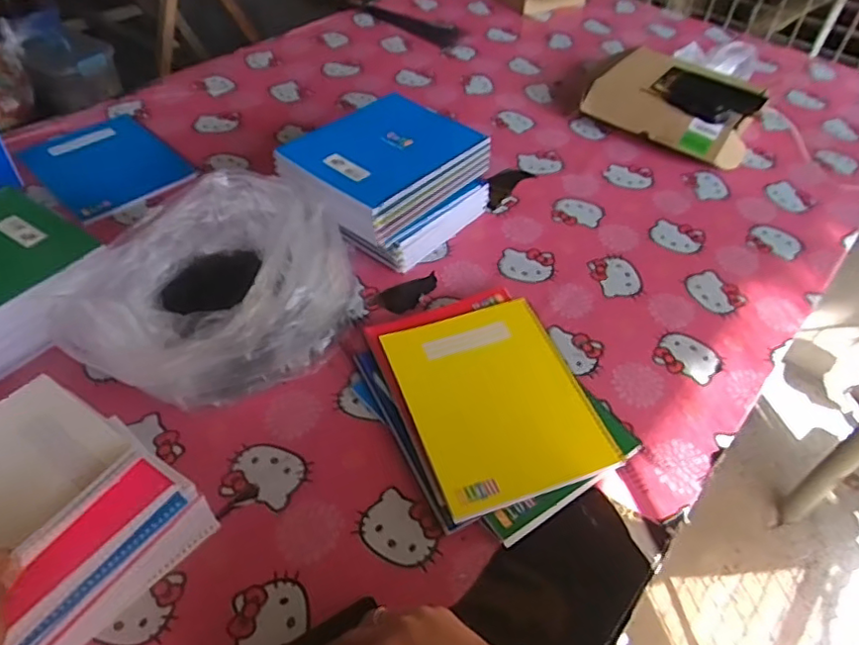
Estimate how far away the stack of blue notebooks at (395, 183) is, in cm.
92.2
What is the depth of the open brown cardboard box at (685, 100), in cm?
116.3
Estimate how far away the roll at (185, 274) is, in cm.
72.0
